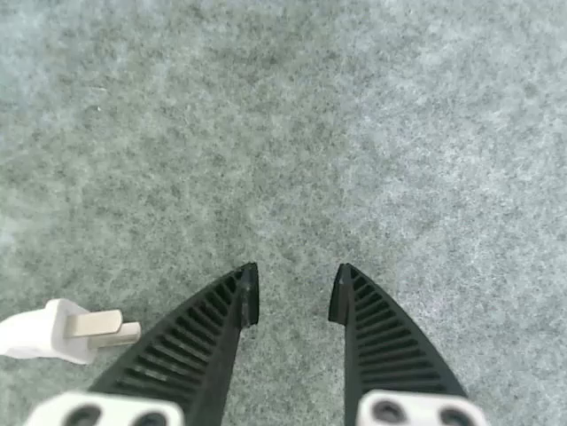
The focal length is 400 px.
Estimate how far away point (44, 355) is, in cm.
11.6
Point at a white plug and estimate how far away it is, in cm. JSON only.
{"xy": [62, 330], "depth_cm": 11.4}
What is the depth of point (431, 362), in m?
0.088
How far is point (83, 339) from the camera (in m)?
0.123
